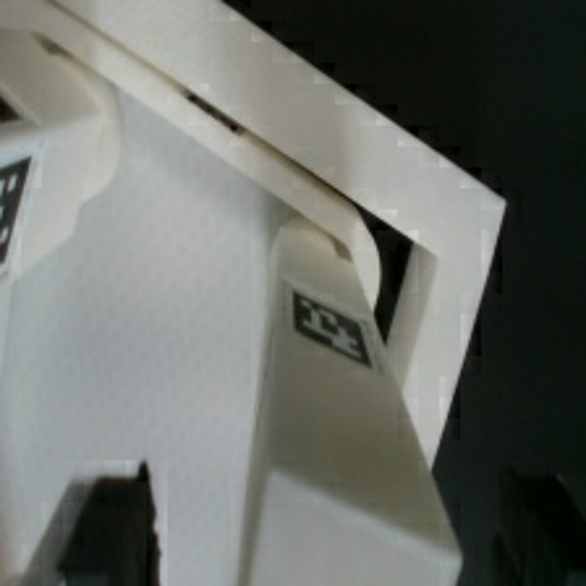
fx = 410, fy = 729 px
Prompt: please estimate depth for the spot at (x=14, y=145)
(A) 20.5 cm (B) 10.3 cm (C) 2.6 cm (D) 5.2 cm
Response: B

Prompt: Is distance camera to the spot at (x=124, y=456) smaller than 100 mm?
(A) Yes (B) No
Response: B

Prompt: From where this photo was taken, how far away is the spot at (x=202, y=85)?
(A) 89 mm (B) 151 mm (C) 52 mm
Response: B

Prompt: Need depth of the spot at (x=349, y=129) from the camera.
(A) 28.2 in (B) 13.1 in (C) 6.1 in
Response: C

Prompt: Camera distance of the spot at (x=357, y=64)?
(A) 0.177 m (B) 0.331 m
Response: A

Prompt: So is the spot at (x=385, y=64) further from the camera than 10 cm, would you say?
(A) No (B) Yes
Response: B

